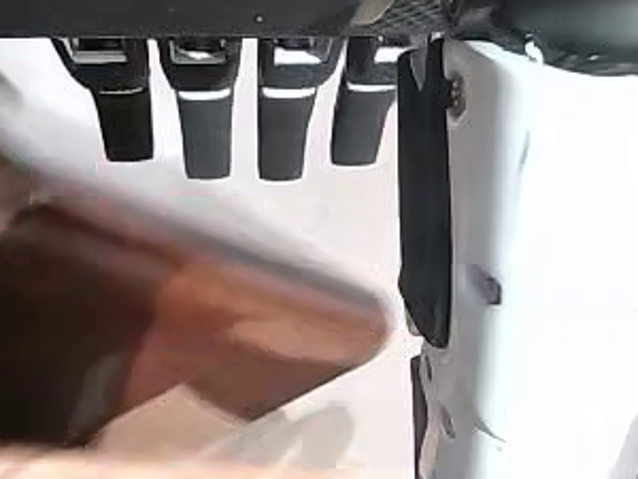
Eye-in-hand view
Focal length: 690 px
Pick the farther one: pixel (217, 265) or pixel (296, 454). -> pixel (296, 454)
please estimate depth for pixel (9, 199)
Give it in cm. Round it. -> about 28 cm
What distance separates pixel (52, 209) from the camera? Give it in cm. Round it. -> about 29 cm
